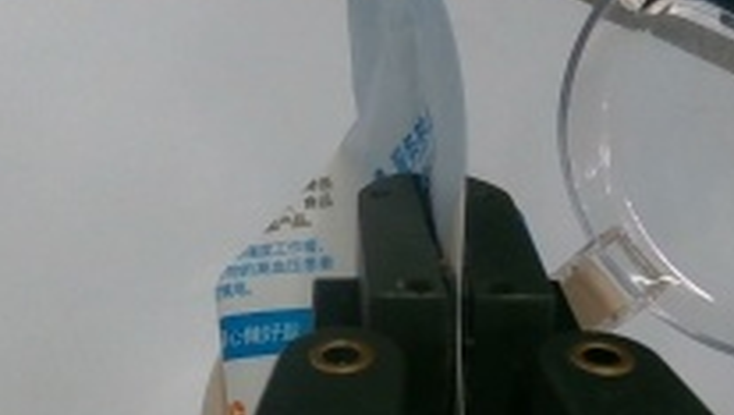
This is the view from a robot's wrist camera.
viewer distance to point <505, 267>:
0.092 m
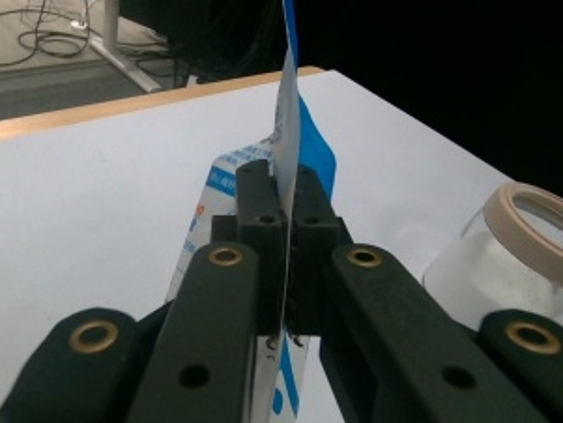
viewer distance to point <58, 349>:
0.055 m
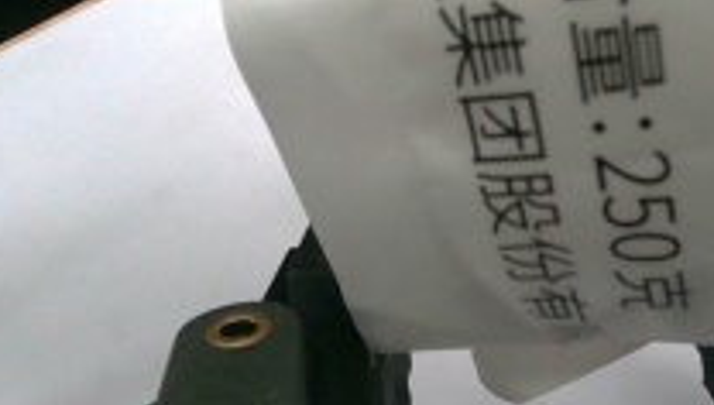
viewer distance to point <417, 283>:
0.073 m
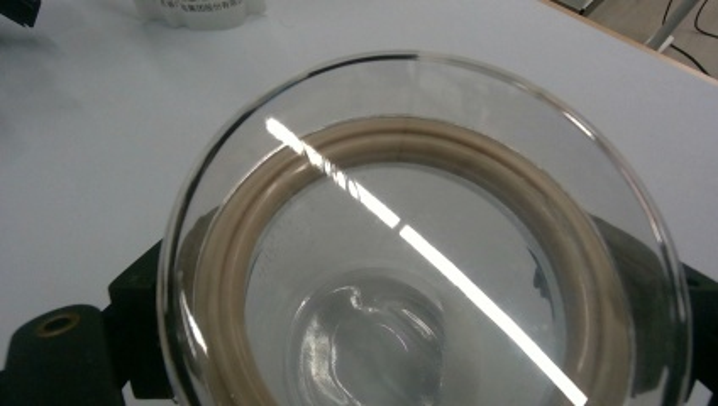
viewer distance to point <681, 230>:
0.207 m
